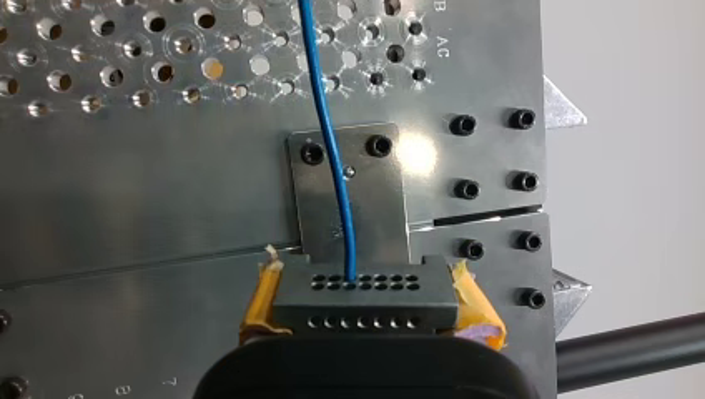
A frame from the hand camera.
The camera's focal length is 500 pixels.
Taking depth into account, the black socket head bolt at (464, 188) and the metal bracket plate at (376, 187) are 0.043 m apart.
